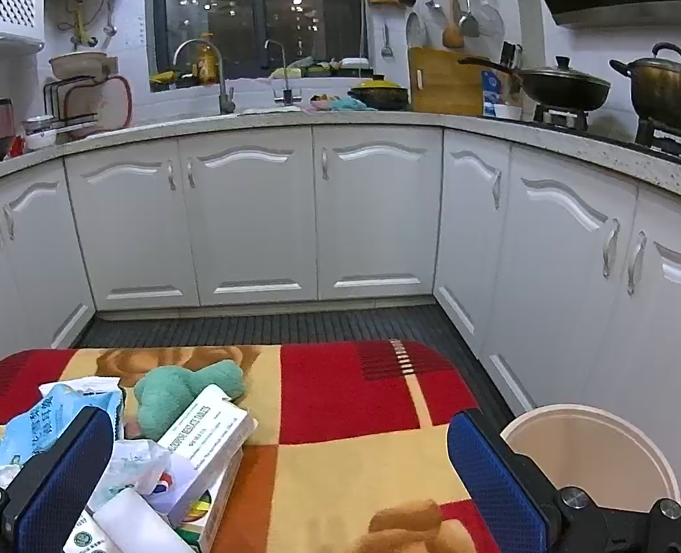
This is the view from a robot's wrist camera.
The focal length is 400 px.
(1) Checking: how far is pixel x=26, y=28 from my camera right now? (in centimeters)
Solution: Estimated at 98.4 centimeters.
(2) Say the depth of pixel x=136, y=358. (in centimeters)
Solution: It's 41.8 centimeters away.
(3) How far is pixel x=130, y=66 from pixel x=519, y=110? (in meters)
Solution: Straight line: 1.718 meters.
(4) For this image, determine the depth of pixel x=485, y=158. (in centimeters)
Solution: Depth: 107.5 centimeters.
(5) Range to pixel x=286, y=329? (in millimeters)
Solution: Close to 1456 millimeters.
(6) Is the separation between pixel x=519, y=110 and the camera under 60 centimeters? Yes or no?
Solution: No.
